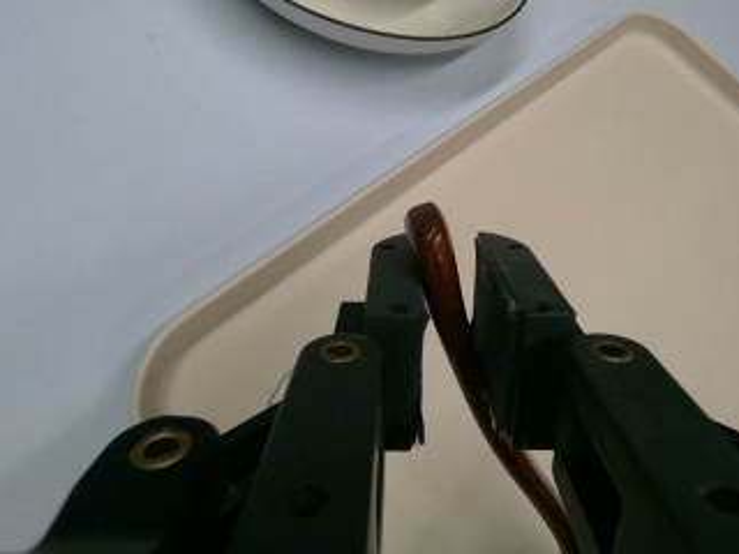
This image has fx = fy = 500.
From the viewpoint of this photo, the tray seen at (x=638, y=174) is 261 millimeters away.
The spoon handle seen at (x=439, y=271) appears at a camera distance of 93 millimeters.
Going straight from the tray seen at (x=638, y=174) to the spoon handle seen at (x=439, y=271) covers 221 millimeters.
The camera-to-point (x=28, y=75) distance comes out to 210 millimeters.
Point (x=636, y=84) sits 292 millimeters from the camera.
